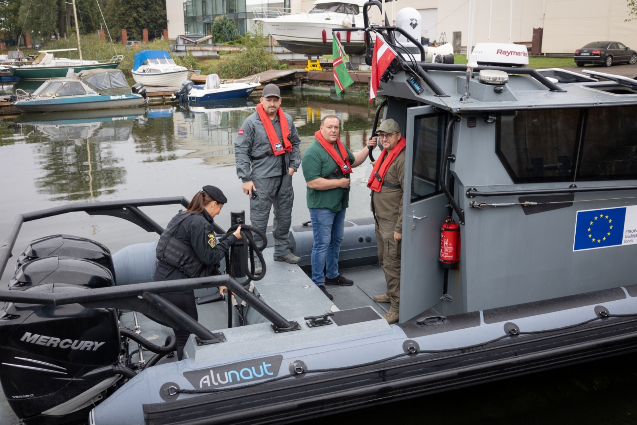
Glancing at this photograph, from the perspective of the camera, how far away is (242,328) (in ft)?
12.1

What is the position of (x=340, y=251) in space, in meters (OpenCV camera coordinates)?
(0.23, 0.41, 5.60)

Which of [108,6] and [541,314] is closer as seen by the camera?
[541,314]

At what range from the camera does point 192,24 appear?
52000 millimetres

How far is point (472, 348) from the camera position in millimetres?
3773

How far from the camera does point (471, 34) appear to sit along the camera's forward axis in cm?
430

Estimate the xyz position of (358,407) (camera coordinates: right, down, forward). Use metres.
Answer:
(0.27, 1.32, 3.64)

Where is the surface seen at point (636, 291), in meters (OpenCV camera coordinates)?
(2.53, 0.63, 4.29)

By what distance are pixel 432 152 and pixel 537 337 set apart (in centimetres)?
153

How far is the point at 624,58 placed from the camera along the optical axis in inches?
856

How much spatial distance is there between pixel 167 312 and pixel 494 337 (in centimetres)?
226

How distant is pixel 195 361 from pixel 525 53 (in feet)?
10.9

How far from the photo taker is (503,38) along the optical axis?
74.5 feet

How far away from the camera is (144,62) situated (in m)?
28.4

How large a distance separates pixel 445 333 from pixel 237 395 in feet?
4.92

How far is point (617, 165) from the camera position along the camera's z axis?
4094 mm

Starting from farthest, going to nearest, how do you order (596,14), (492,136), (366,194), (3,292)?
(596,14) → (366,194) → (492,136) → (3,292)

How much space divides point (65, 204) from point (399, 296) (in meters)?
7.62

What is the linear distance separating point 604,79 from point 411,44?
2.25 meters

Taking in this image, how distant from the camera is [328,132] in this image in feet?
15.2

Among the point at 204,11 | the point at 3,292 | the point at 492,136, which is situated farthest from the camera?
the point at 204,11

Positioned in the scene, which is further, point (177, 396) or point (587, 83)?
point (587, 83)

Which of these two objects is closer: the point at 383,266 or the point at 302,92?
the point at 383,266
